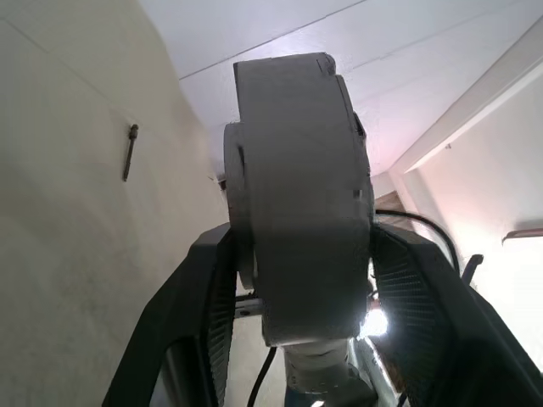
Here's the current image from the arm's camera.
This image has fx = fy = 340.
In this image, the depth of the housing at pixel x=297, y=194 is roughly 8.7 cm.
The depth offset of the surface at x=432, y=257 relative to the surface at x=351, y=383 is -18.4 cm.
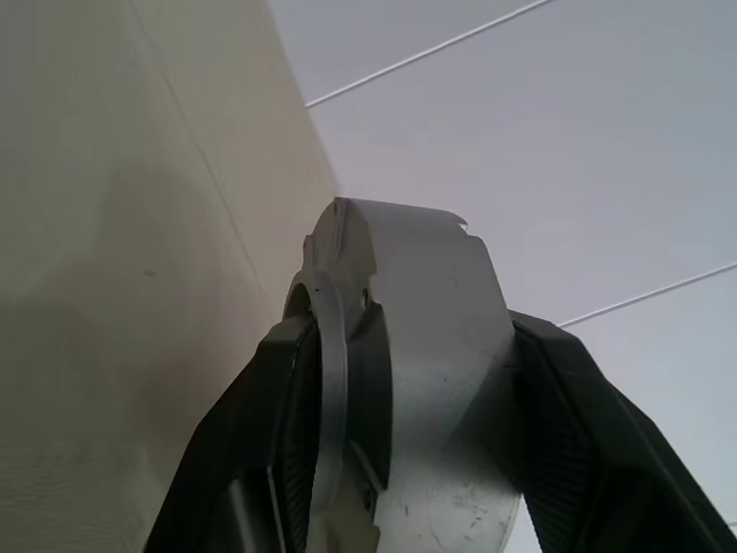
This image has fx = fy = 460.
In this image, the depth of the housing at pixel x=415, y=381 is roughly 7.1 cm.
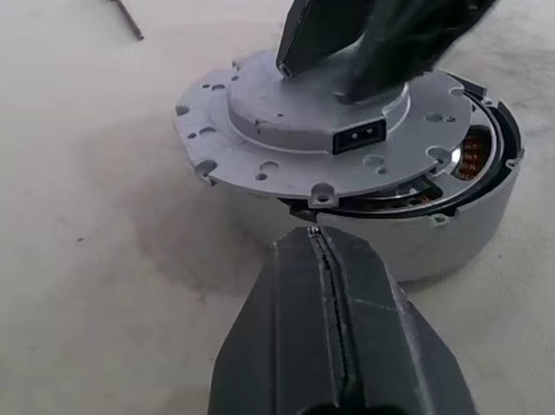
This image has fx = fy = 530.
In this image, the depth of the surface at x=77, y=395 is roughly 13.1 cm.
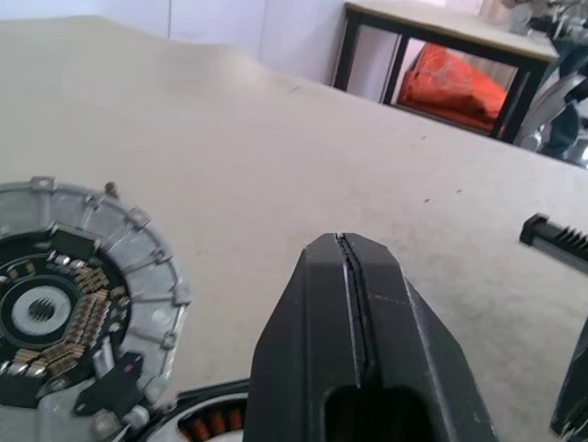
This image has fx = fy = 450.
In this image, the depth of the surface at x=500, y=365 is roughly 22.7 cm.
